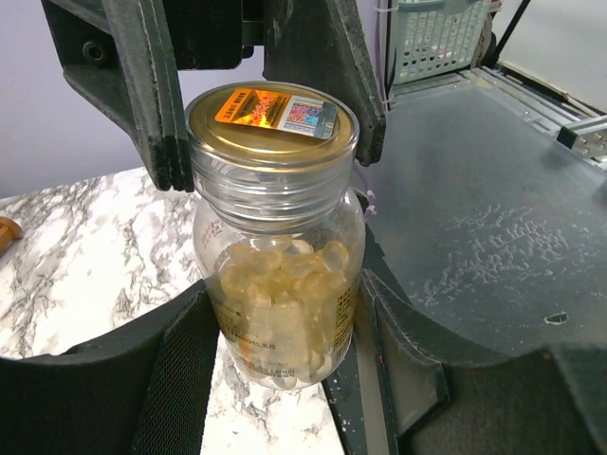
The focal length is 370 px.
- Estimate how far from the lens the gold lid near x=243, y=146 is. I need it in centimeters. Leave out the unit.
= 7.5
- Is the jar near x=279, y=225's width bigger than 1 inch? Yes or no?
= yes
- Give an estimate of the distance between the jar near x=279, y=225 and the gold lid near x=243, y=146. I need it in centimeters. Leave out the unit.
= 2.1
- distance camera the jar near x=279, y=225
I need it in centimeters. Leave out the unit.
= 8.6
